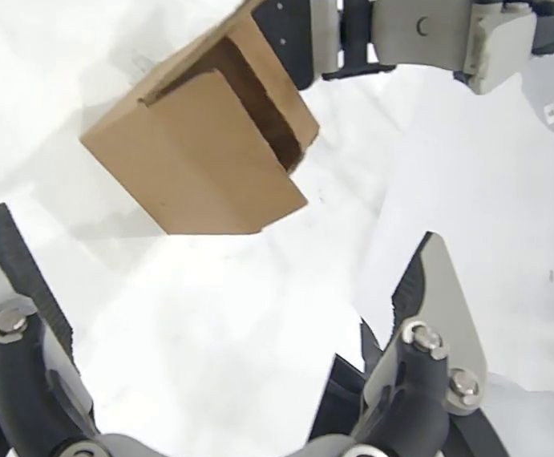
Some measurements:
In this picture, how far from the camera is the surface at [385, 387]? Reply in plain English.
Looking through the camera, the surface at [385, 387] is about 8.9 centimeters away.
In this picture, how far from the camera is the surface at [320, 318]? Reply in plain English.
Looking through the camera, the surface at [320, 318] is about 35.6 centimeters away.
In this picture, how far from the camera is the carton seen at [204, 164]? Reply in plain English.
Looking through the camera, the carton seen at [204, 164] is about 16.6 centimeters away.
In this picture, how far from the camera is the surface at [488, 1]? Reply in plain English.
Looking through the camera, the surface at [488, 1] is about 15.6 centimeters away.
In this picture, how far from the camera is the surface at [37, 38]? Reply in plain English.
Looking through the camera, the surface at [37, 38] is about 18.3 centimeters away.
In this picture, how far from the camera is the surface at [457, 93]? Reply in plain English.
Looking through the camera, the surface at [457, 93] is about 265.7 centimeters away.
